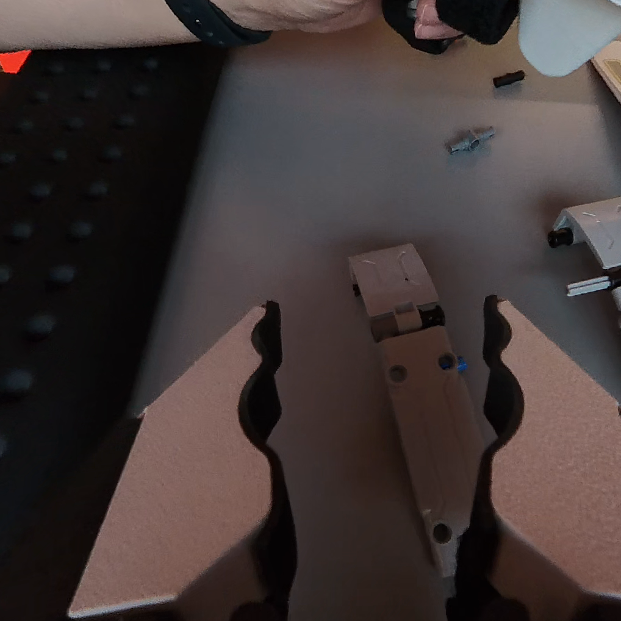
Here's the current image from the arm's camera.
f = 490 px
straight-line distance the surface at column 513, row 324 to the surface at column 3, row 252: 0.188 metres
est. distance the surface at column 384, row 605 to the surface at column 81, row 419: 0.110 metres
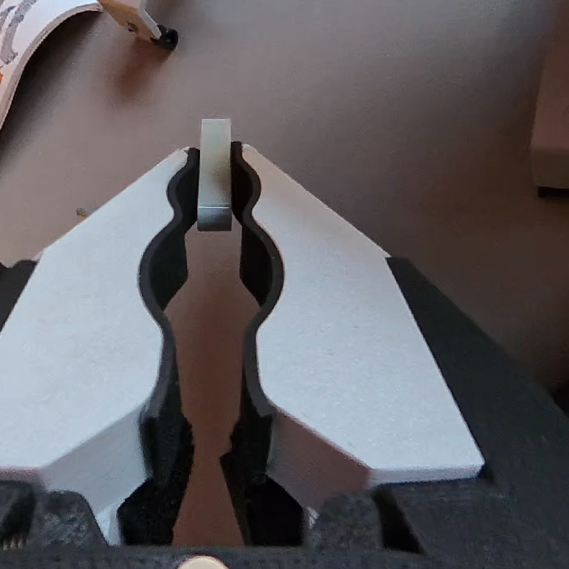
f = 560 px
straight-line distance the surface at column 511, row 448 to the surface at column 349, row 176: 0.097 metres
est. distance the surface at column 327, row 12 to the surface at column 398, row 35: 0.025 metres
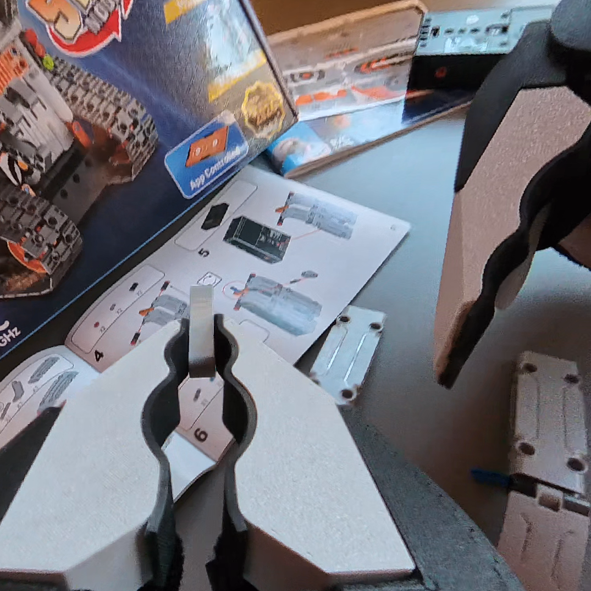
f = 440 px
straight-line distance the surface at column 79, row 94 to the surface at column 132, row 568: 0.235 metres
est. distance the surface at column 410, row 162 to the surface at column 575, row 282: 0.125 metres
